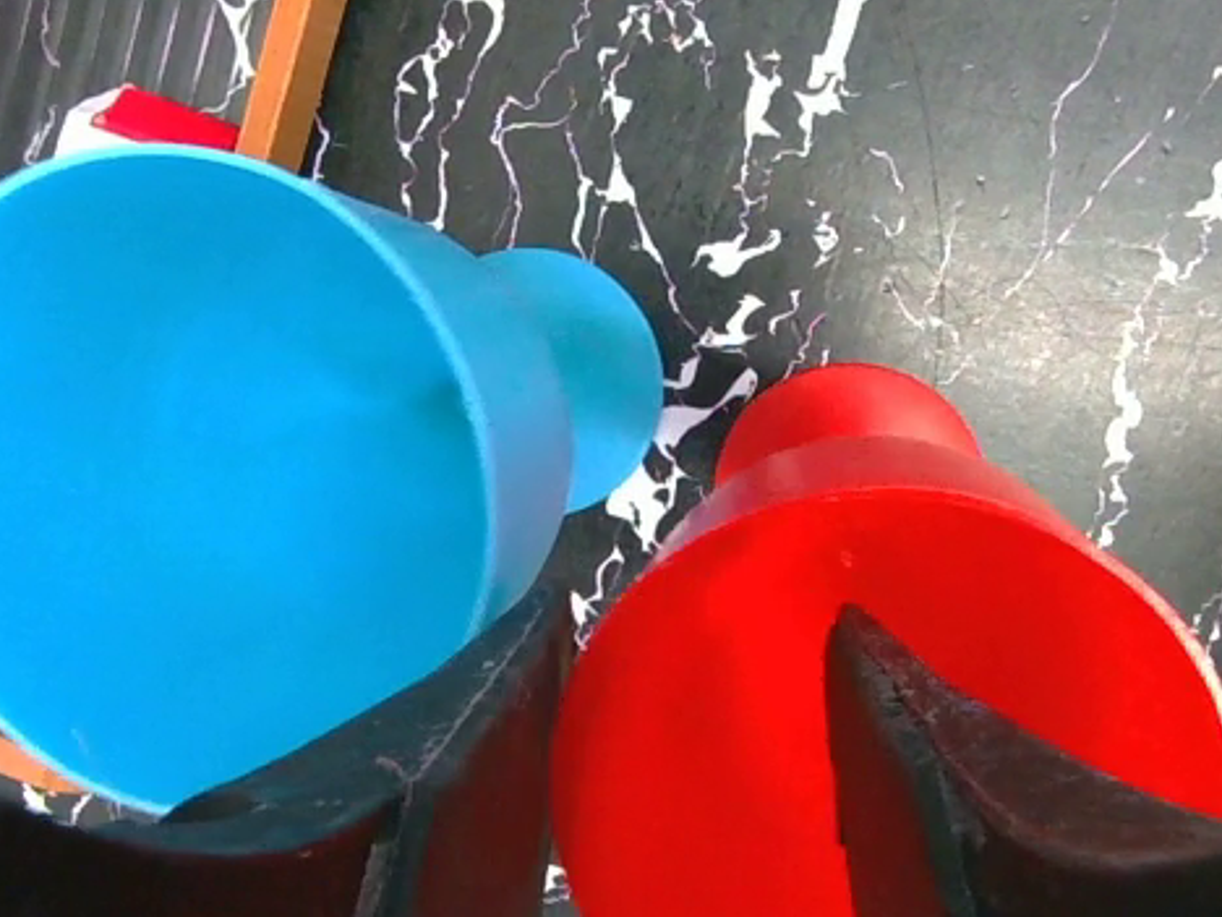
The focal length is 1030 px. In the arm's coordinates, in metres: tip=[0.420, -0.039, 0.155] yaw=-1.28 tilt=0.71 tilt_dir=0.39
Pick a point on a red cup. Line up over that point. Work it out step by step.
Red cup: pixel (857, 495)
Where the gripper would land: (694, 625)
Offset right in the picture ≈ 0.022 m
Offset up in the picture ≈ 0.024 m
Picture right, in the arm's axes = (cos(yaw), sin(yaw)) = (cos(-1.28), sin(-1.28)) = (0.287, -0.958)
Picture up, in the arm's axes = (-sin(yaw), cos(yaw)) = (0.958, 0.287)
Move = offset right × picture right + offset up × picture up = 0.022 × (0.287, -0.958) + 0.024 × (0.958, 0.287) = (0.029, -0.014) m
Target = tip + move = (0.420, -0.039) + (0.029, -0.014) = (0.449, -0.053) m
Distance to move = √(0.029² + (-0.014)²) = 0.032 m
Lined up to begin with (within 0.02 m)? 0.032 ≥ 0.02, so no
